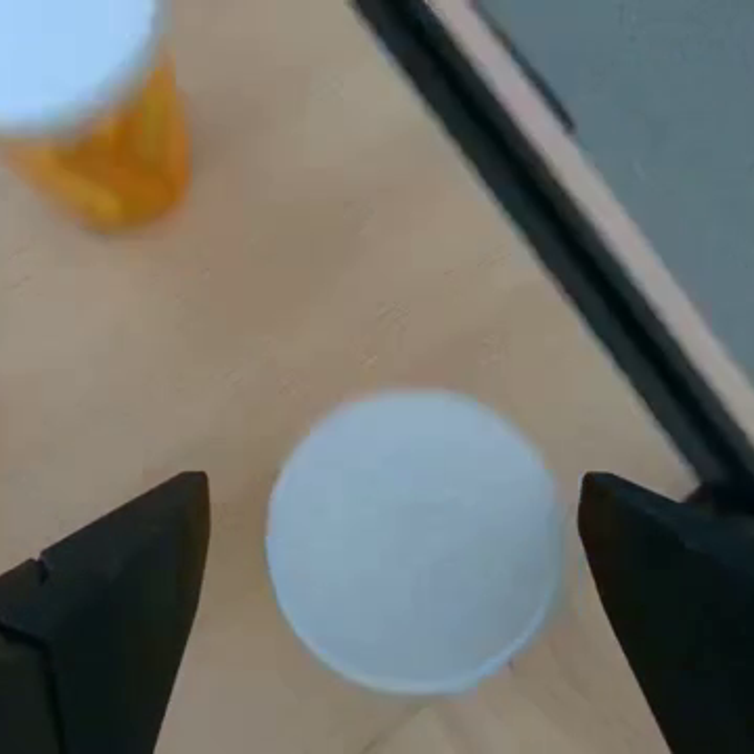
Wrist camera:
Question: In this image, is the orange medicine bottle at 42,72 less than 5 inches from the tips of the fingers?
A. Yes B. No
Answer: A

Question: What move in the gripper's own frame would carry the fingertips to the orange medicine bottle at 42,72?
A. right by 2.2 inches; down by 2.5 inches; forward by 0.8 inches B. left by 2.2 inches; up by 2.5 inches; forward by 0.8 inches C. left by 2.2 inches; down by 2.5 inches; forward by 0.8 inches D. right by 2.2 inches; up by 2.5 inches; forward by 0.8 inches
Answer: B

